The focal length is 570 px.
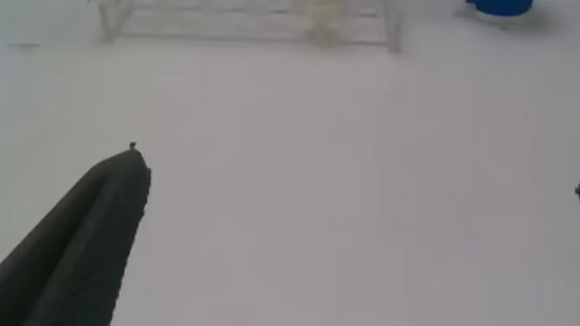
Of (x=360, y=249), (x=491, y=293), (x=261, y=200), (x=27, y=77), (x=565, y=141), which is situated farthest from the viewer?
(x=27, y=77)

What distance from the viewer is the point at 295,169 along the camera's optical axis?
0.347m

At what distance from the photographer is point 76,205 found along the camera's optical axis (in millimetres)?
101

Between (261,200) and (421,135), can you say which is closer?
(261,200)

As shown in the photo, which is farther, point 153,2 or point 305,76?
point 153,2

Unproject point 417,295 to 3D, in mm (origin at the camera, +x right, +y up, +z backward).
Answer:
(63, -65, -272)

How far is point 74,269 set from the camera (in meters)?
0.088

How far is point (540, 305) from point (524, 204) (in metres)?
0.074

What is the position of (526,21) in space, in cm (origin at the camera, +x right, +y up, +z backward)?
(21.0, 12.4, -50.1)

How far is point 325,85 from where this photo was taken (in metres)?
0.420

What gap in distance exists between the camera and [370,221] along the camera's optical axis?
0.312 metres

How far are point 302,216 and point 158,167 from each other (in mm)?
96

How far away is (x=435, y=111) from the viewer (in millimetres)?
394

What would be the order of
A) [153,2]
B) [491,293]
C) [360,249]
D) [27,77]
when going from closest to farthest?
[491,293] < [360,249] < [27,77] < [153,2]

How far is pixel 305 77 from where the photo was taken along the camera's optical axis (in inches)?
16.87

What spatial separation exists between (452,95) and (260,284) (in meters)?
0.216

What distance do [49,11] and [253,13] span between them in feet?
0.594

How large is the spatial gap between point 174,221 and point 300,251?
0.072m

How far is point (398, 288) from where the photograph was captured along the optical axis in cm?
27.6

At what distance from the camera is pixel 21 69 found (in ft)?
1.445

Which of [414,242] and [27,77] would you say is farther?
[27,77]

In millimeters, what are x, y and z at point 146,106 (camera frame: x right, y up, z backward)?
(-98, 39, -400)

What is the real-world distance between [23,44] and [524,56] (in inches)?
15.77
